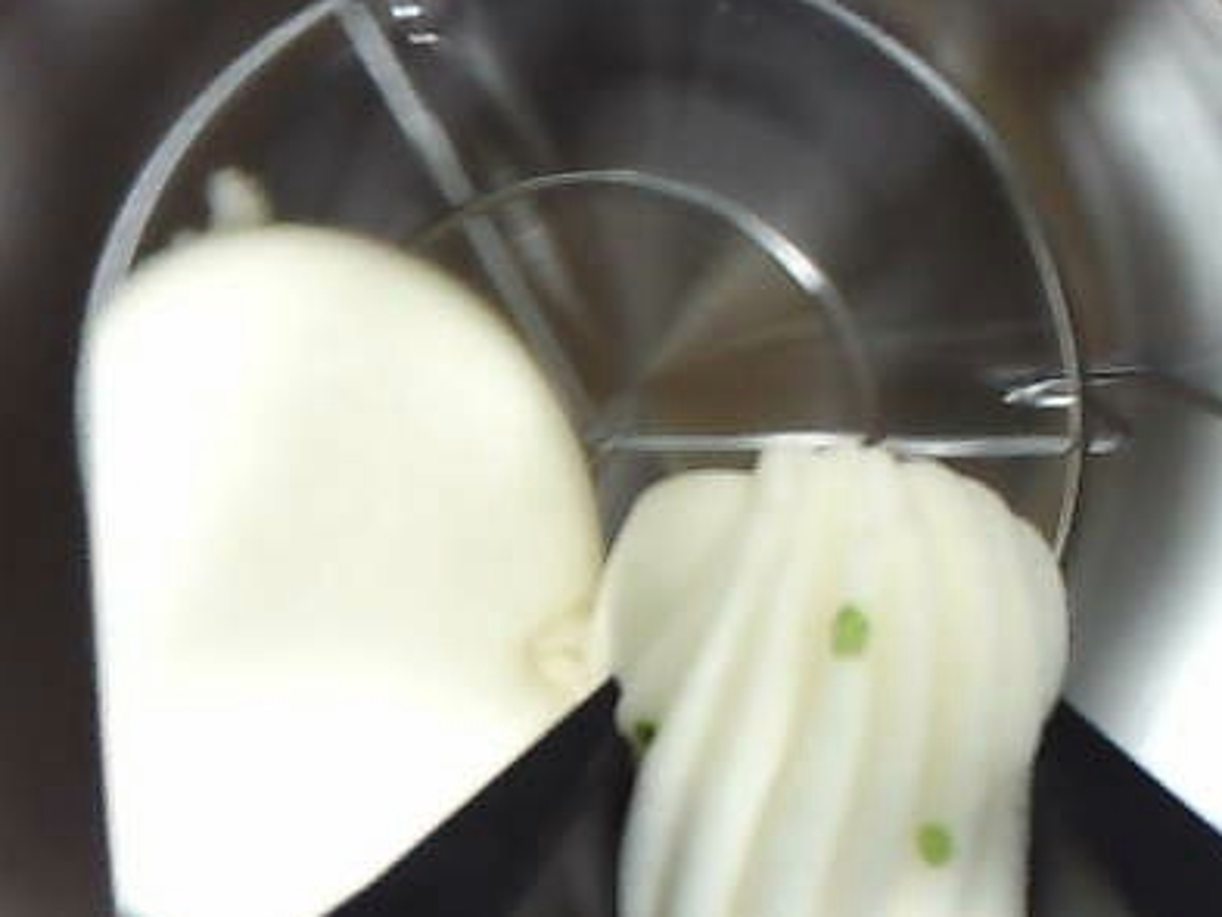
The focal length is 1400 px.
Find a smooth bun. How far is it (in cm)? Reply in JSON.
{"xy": [318, 573], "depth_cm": 17.1}
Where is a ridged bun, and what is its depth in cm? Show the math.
Pixel: (834, 812)
Endpoints: (635, 786), (1030, 786)
Size in pixels = 1030 - 635 = 395 px
Real size ~ 2.9 cm
Depth = focal length * real size / size in pixels = 1400 * 2.9 / 395 = 10.3 cm
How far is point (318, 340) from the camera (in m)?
0.17
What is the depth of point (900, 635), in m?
0.11
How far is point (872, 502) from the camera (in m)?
0.12
